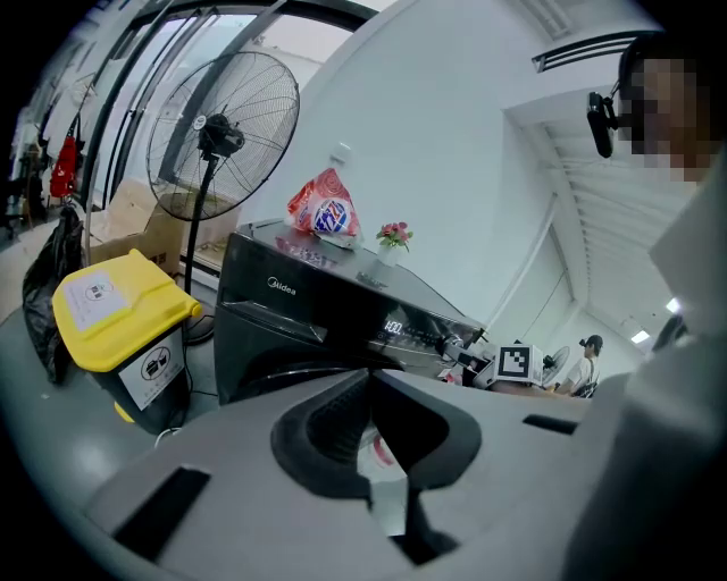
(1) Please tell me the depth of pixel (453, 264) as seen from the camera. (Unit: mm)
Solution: 1234 millimetres
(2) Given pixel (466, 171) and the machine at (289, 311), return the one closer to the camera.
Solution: the machine at (289, 311)
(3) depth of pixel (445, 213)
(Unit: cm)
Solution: 104.5 centimetres
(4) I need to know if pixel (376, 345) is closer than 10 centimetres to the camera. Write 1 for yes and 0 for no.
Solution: 0
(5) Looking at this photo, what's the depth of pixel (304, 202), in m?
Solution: 0.404 metres
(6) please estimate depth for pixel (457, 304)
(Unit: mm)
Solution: 1420 millimetres
